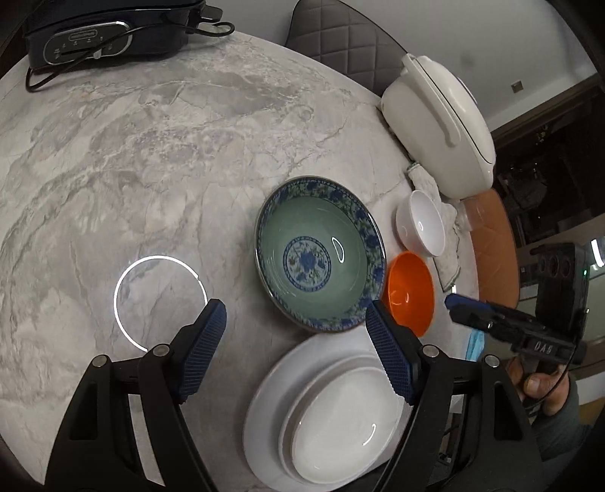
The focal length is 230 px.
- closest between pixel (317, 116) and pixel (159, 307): Pixel (159, 307)
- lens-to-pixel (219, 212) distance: 22 cm
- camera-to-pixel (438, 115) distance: 33 cm
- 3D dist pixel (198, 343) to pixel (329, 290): 18 cm
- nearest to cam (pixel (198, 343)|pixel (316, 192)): Pixel (198, 343)
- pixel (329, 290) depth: 25 cm
